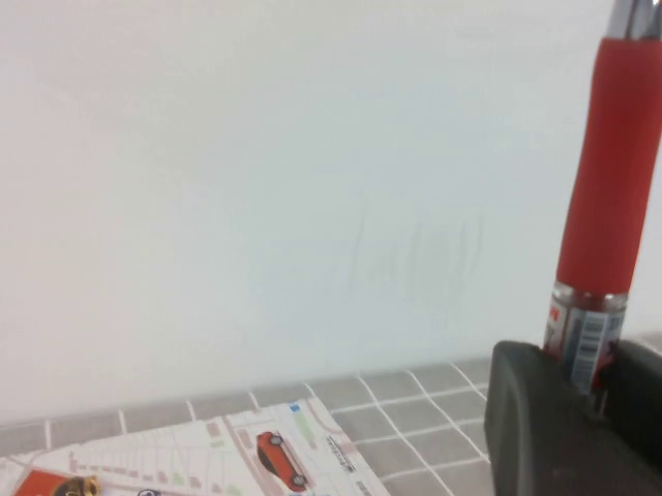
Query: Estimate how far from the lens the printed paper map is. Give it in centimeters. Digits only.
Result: 43.8
